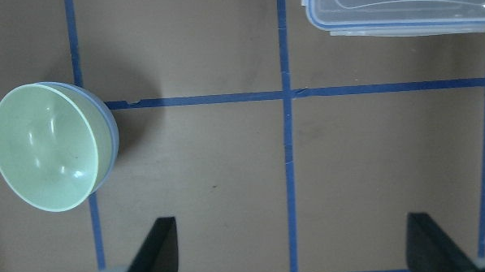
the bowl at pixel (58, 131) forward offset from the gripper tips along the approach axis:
29.5 cm
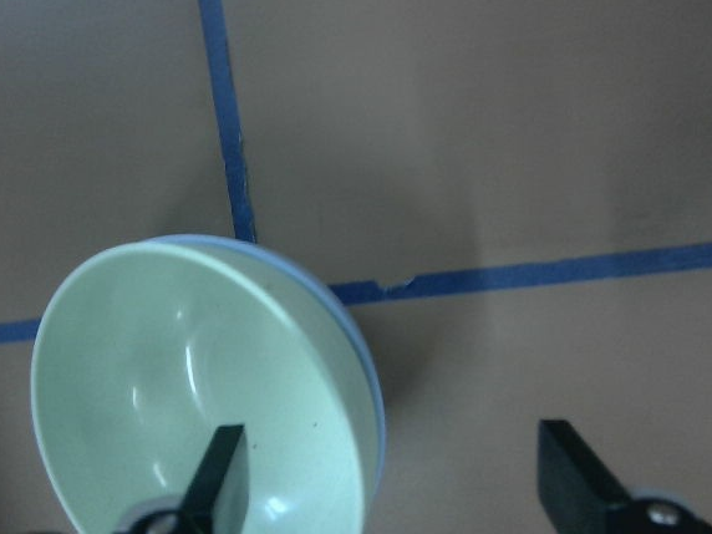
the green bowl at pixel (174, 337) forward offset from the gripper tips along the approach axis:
9.4 cm
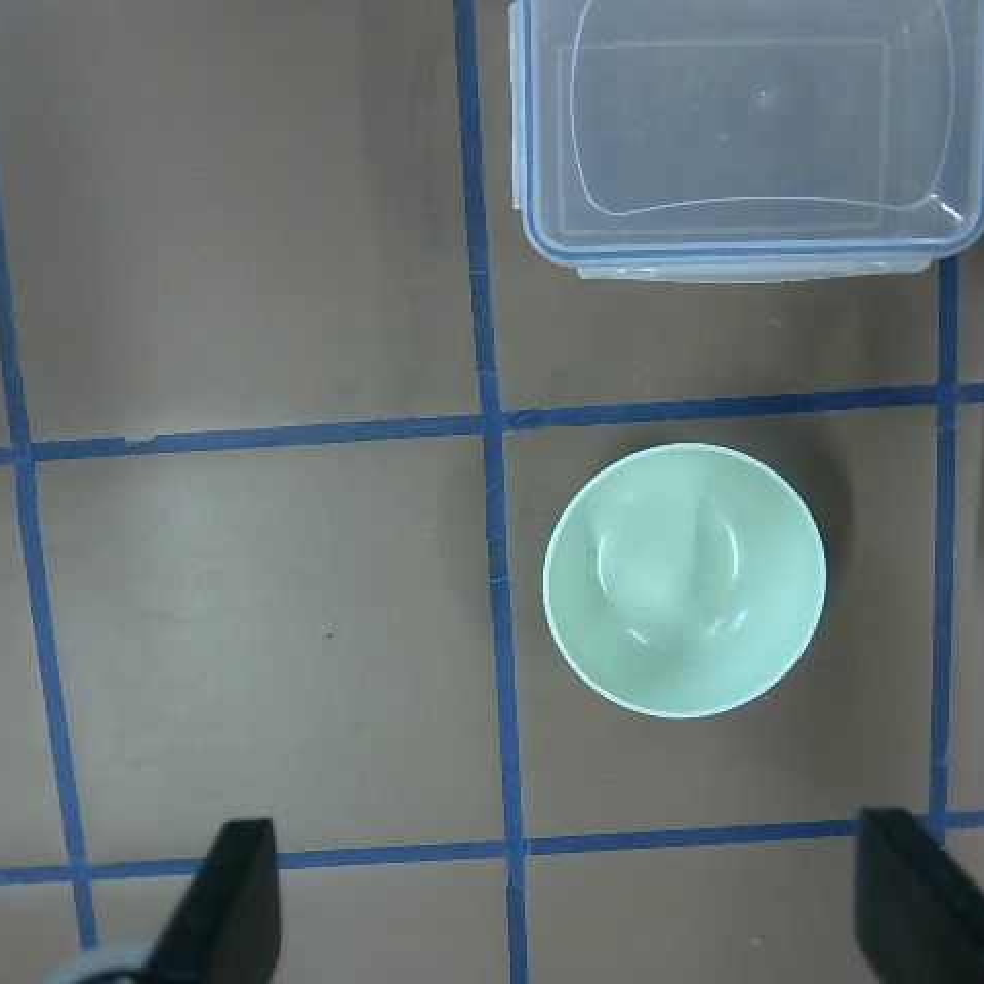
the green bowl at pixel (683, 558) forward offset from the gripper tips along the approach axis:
34.4 cm
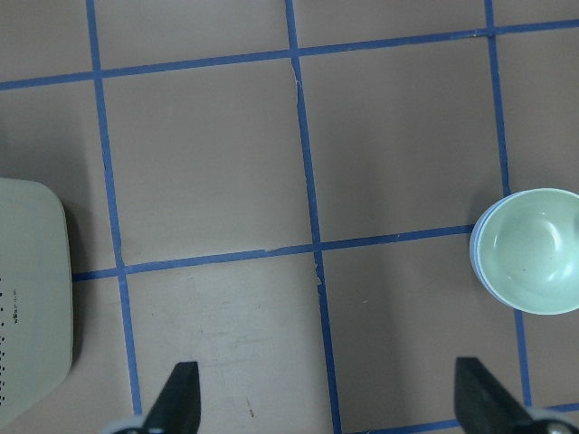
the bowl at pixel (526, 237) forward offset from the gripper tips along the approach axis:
35.5 cm
